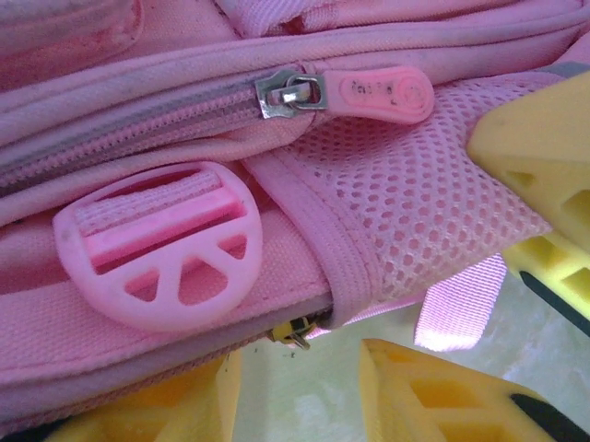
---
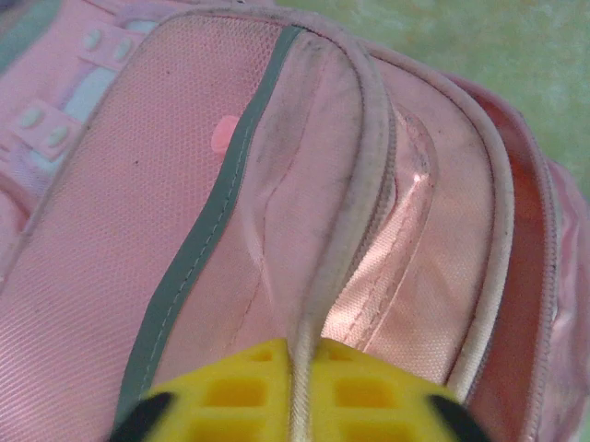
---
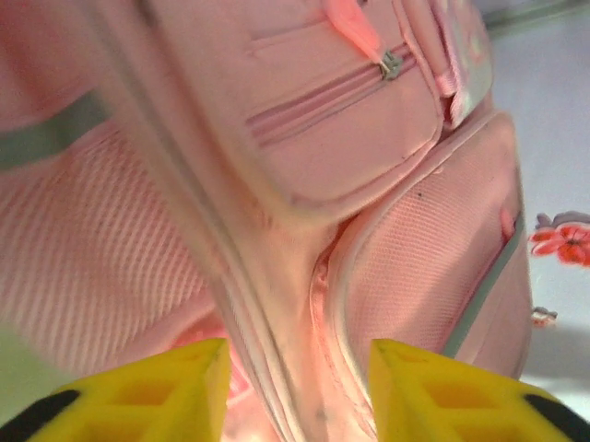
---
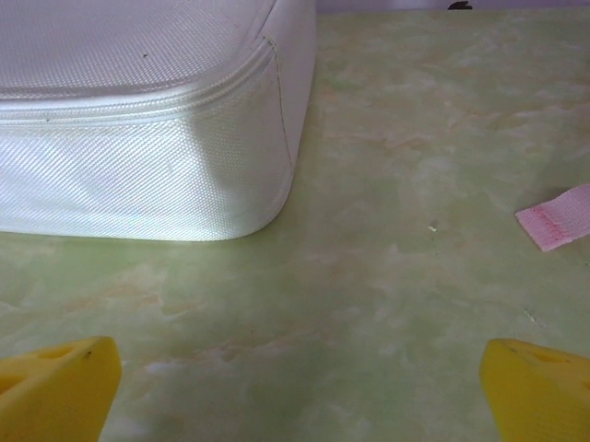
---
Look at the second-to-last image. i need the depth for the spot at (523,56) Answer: 59.7 cm
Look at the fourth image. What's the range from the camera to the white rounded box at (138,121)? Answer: 13.6 cm
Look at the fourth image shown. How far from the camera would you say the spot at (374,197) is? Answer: 21.1 cm
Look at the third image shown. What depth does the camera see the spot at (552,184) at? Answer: 58.5 cm
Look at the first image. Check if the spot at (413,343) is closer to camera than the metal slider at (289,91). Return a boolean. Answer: false
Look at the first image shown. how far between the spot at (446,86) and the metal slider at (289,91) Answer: 5.2 cm
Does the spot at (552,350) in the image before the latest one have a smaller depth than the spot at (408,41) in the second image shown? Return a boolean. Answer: false
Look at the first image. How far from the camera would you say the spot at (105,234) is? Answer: 6.2 cm
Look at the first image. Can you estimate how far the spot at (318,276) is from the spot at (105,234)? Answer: 3.9 cm
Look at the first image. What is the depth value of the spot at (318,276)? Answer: 6.9 cm
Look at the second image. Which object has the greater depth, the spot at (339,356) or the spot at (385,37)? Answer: the spot at (385,37)
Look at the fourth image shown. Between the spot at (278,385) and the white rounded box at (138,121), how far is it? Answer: 11.9 cm
